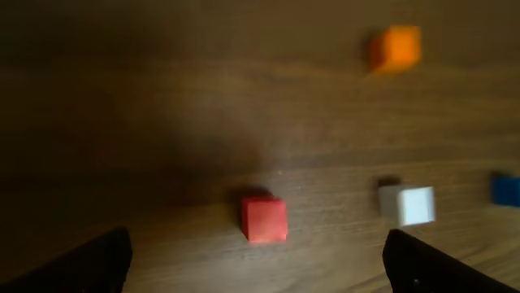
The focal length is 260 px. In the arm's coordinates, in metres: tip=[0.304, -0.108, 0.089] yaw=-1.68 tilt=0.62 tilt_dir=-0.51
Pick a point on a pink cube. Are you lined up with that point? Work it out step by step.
Pink cube: at (264, 219)
Going straight down, the gripper lands at: (225, 207)
Gap right in the image ~ 0.024 m
Gap up in the image ~ -0.004 m
Image right, in the arm's axes = (cos(yaw), sin(yaw)) = (cos(-1.68), sin(-1.68)) = (-0.109, -0.994)
Image up, in the arm's axes = (-sin(yaw), cos(yaw)) = (0.994, -0.109)
Move = gap right * image right + gap up * image up = 0.024 * (-0.109, -0.994) + (-0.004) * (0.994, -0.109) = (-0.007, -0.023) m
Goal = tip + move = (0.304, -0.108) + (-0.007, -0.023) = (0.297, -0.131) m
Length of the move = sqrt((-0.007)**2 + (-0.023)**2) = 0.024 m
Lined up (within 0.02 m)? 0.024 >= 0.02, so no
